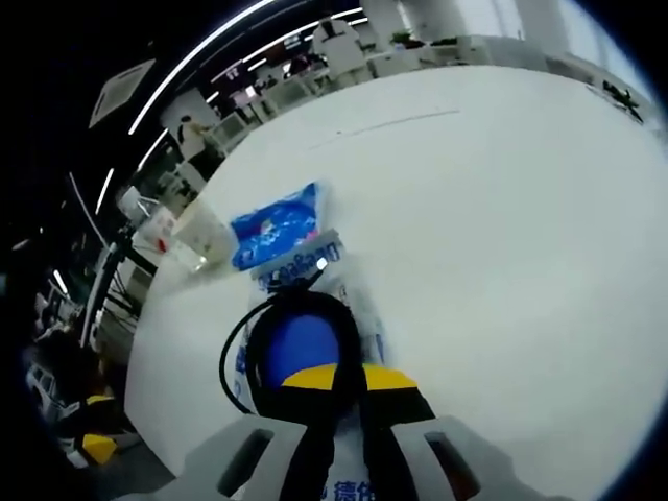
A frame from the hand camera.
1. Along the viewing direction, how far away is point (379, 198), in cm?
22.6
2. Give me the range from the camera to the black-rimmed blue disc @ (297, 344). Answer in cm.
14.2
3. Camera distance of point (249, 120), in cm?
228.2
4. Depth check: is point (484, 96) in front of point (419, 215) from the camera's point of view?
No
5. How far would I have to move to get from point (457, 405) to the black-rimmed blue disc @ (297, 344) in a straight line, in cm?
11.2
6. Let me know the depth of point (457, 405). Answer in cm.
10.0
